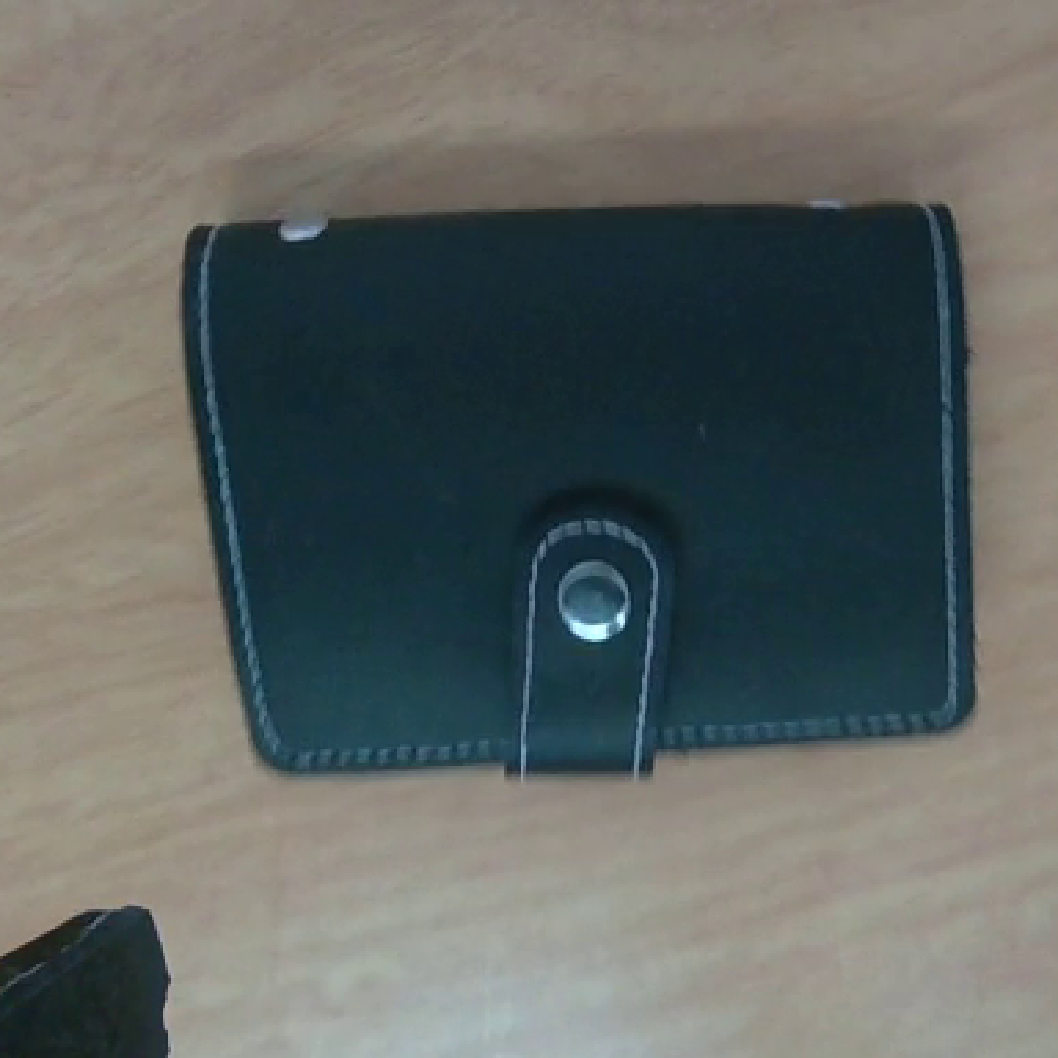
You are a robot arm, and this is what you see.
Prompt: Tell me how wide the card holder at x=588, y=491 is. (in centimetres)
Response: About 10.4 cm

